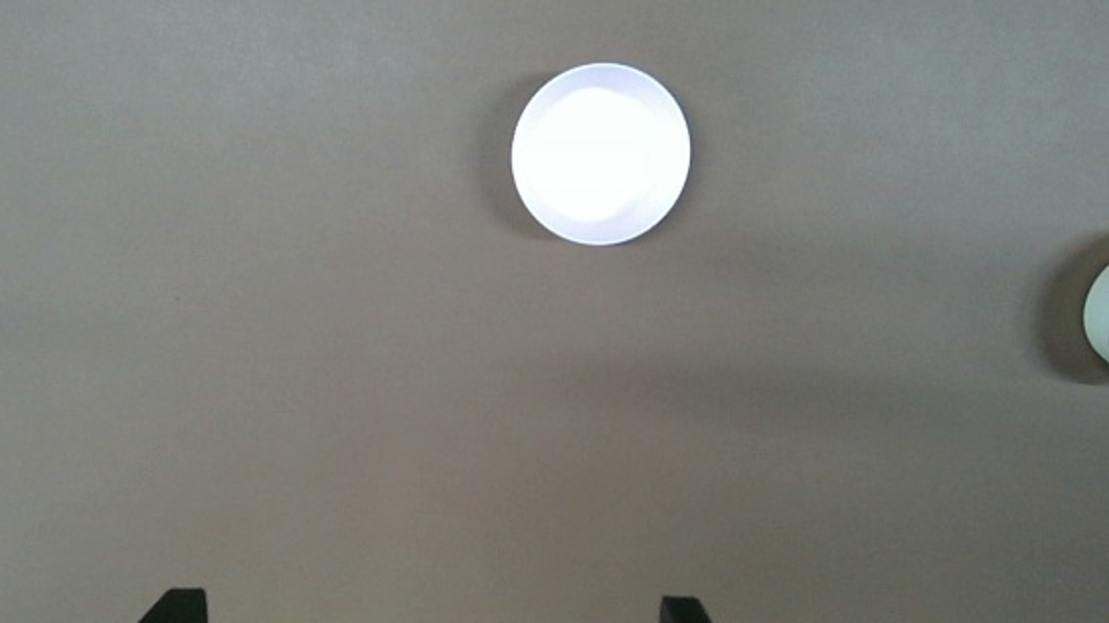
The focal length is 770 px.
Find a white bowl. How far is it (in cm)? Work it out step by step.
Location: (601, 145)
Endpoints: (536, 218), (665, 89)
Apparent size = sqrt((665 - 536)^2 + (218 - 89)^2) = 182 px
Physical size: about 12.5 cm
Depth = focal length * physical size / apparent size = 770 * 12.5 / 182 = 52.9 cm
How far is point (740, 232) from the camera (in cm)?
57.0
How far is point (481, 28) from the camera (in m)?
0.541
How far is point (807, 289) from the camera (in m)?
0.578
